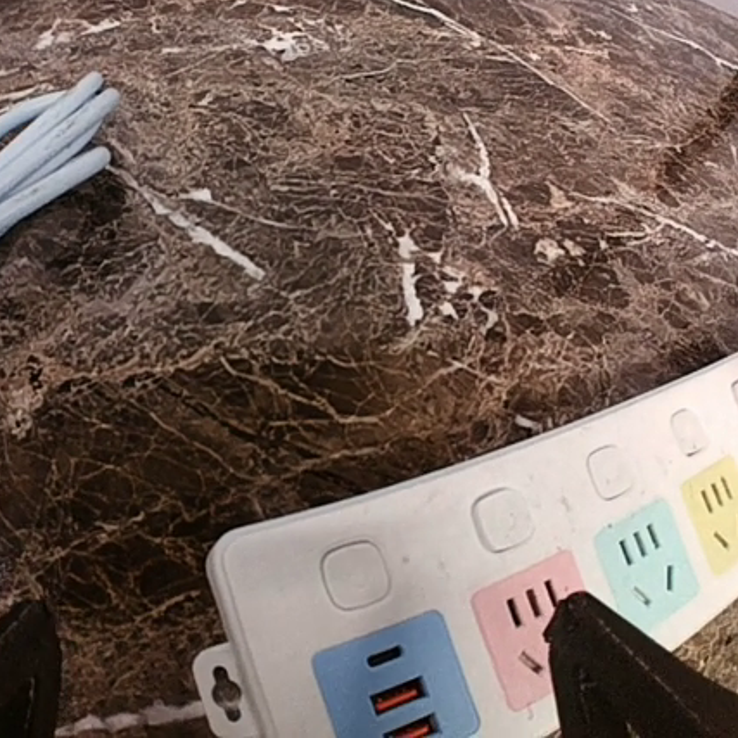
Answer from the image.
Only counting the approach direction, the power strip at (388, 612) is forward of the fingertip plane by 2.5 cm.
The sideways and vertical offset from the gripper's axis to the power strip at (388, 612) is 1.8 cm to the right and 2.5 cm down.
